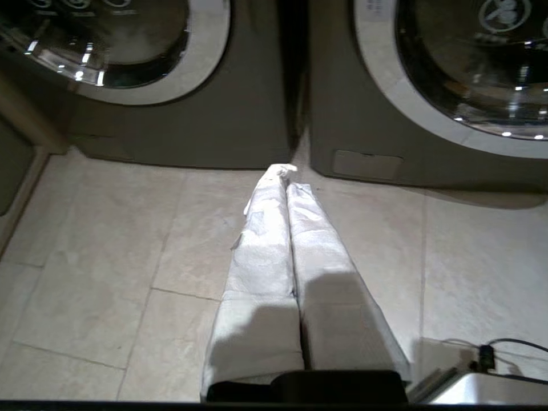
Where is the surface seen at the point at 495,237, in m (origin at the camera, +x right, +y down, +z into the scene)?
(0.550, 0.081, 0.958)

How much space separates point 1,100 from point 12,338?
0.640 meters

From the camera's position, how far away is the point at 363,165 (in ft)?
3.192

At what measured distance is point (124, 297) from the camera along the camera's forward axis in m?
0.975

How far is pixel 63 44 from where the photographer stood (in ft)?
2.391

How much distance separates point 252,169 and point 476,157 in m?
0.572

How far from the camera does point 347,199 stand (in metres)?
1.039

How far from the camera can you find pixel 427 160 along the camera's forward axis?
0.908 metres

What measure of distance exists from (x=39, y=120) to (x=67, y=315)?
55.6 centimetres

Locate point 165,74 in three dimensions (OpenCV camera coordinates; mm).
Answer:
(-219, -264, 739)

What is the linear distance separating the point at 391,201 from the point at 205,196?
0.522m

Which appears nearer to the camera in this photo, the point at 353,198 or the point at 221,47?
the point at 221,47

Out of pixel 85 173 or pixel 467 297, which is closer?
pixel 467 297

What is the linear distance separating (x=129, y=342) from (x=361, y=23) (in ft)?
2.875

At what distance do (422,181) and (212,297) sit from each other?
62.6 centimetres

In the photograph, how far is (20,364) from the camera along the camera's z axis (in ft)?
3.036

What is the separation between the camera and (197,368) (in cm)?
87.9

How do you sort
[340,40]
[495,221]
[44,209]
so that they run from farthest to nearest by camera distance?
[44,209] → [495,221] → [340,40]

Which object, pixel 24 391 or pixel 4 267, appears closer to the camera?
pixel 24 391

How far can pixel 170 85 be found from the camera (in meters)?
0.763

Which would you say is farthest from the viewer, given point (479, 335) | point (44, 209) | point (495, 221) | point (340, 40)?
point (44, 209)

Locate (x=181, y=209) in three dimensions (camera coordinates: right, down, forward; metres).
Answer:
(-0.273, 0.011, 1.072)

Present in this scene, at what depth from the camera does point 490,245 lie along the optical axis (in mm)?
951
